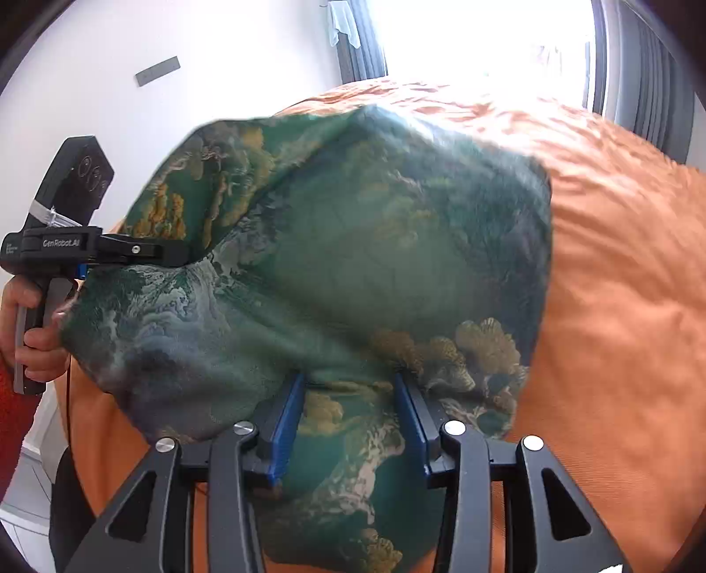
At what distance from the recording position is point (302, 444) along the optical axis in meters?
0.10

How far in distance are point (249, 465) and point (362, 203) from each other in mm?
122

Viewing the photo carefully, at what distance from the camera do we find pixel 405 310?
0.391 ft

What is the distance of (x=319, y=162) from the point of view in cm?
13.9

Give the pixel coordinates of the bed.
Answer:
(618, 264)

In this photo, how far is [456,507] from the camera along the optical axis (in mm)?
46

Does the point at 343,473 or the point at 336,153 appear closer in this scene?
the point at 343,473

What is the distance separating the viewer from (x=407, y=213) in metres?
0.13

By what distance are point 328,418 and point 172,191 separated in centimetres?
16.2

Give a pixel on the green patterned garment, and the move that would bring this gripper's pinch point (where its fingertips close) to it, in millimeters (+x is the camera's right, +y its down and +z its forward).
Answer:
(362, 264), offset (7, -55, -7)

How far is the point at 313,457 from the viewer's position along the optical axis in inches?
3.76

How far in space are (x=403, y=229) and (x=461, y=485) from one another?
109mm

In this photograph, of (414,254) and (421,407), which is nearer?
(421,407)

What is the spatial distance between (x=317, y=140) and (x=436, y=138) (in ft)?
0.28

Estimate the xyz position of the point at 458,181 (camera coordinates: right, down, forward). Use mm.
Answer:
(68, -74, 141)

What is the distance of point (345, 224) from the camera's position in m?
0.13

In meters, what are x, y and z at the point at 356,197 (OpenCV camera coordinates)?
(0.006, -0.055, 0.131)

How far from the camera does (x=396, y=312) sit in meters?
0.12

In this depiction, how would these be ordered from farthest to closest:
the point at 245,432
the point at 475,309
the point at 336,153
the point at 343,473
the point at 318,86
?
the point at 318,86 > the point at 336,153 > the point at 475,309 > the point at 343,473 > the point at 245,432
